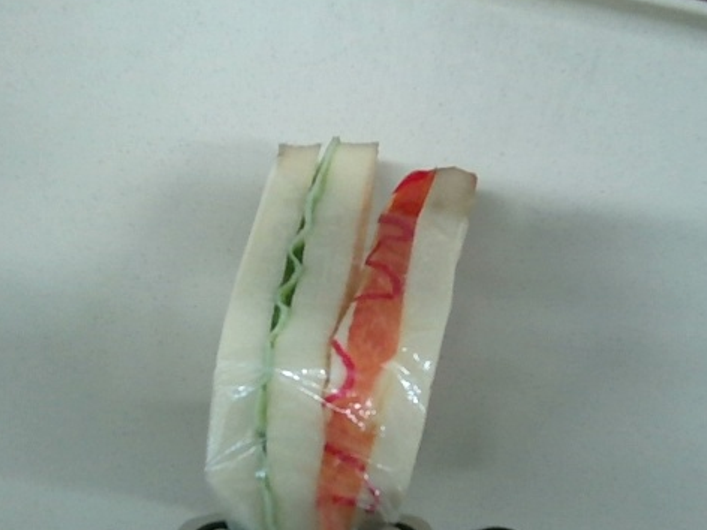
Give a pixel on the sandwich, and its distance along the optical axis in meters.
(336, 384), 0.11 metres
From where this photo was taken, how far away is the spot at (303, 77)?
0.19 metres
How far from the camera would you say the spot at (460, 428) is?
0.22 metres
